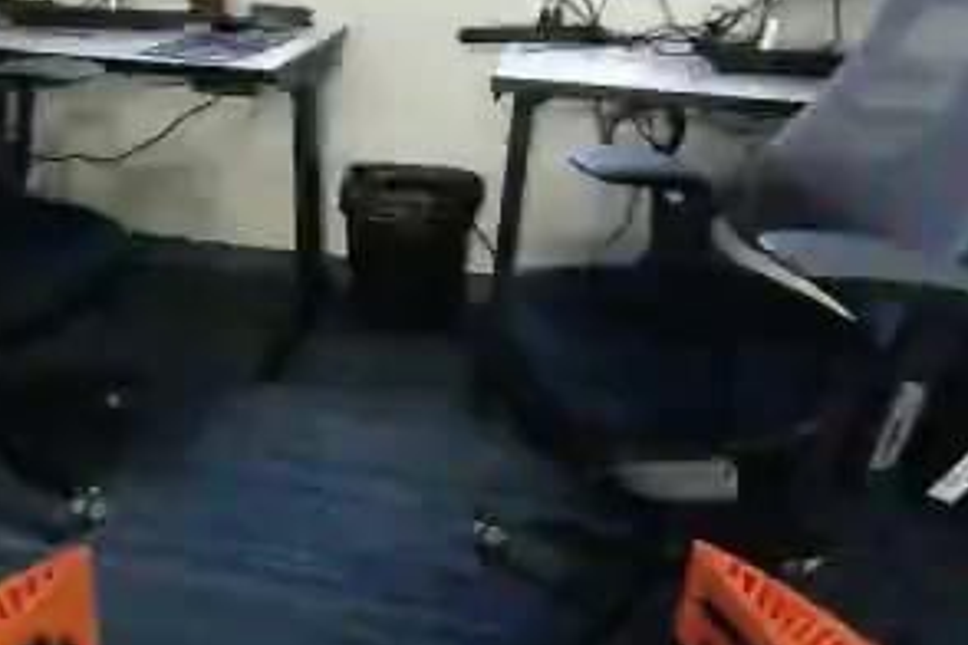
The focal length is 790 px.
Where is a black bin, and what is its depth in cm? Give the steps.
Pixel: (413, 235)
Edges: (411, 166), (411, 330)
Size in pixels = 330 - 166 = 164 px
Physical size ≈ 44.2 cm
Depth = focal length × physical size / size in pixels = 790 × 44.2 / 164 = 212.9 cm
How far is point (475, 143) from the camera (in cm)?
213.5
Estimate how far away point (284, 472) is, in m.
1.65
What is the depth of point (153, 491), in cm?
158.2
